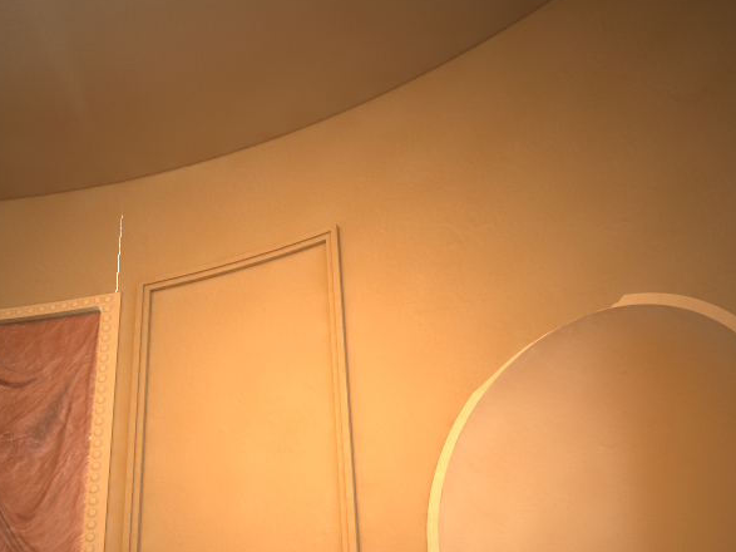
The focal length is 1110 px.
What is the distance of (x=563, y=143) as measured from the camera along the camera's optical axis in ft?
10.4

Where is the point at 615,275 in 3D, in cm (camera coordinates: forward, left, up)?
(283, -62, 0)

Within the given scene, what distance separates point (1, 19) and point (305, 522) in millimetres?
1754

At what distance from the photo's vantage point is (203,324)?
137 inches

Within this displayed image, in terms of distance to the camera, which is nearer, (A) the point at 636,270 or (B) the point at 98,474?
(A) the point at 636,270

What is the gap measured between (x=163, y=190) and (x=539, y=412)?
1.61 meters

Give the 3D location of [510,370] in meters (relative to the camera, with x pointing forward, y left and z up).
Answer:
(2.91, -0.37, -0.25)

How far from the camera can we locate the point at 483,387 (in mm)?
2902

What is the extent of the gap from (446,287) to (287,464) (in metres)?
0.67

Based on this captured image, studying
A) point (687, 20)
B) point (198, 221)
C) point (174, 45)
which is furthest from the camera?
point (198, 221)

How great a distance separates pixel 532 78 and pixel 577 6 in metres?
0.24

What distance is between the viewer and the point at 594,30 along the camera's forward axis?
10.8ft

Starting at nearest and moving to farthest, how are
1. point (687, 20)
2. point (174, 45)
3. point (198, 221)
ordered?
1. point (687, 20)
2. point (174, 45)
3. point (198, 221)

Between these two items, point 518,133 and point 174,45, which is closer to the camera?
point 518,133

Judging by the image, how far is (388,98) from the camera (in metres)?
3.70

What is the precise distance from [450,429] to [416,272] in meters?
0.54

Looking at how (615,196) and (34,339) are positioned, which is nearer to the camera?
(615,196)

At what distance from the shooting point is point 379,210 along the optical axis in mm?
3445

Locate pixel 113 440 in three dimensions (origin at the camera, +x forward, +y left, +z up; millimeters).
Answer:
(3292, 768, -495)

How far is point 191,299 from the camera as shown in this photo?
354 cm

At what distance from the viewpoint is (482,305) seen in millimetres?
3045

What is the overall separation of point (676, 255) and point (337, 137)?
4.43 feet

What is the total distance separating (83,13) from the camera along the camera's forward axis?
3.39 metres
